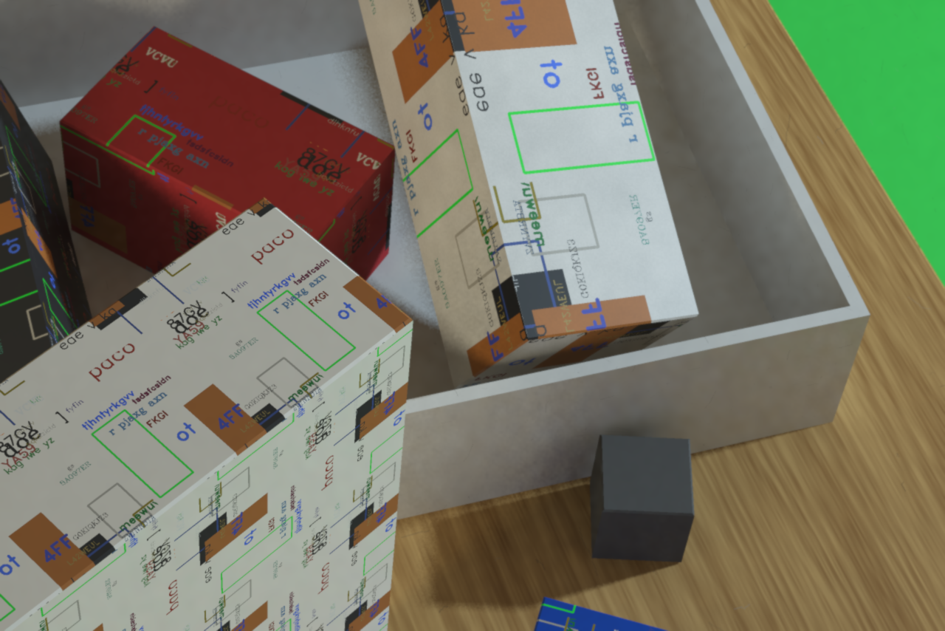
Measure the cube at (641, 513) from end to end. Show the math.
Actual size ~ 4.9 cm
Endpoints: (639, 559), (645, 437)
Apparent size = sqrt((645 - 639)**2 + (559 - 437)**2) = 122 px
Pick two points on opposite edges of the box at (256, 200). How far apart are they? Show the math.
Actual size ~ 14.8 cm
Endpoints: (72, 109), (380, 262)
Apparent size = sqrt((380 - 72)**2 + (262 - 109)**2) = 344 px
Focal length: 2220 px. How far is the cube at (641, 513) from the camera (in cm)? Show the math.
Distance from the camera = focal length * actual size / apparent size = 2220 * 4.9 / 122 = 89.2 cm
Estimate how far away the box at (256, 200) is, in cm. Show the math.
Distance from the camera = focal length * actual size / apparent size = 2220 * 14.8 / 344 = 95.5 cm
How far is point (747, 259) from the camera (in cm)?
98.6
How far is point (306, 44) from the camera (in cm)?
103.9
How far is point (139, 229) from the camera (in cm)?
94.1
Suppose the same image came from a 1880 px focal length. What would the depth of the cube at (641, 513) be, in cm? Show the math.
Distance from the camera = focal length * actual size / apparent size = 1880 * 4.9 / 122 = 75.5 cm
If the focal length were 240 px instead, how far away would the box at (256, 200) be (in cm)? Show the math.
Distance from the camera = focal length * actual size / apparent size = 240 * 14.8 / 344 = 10.3 cm
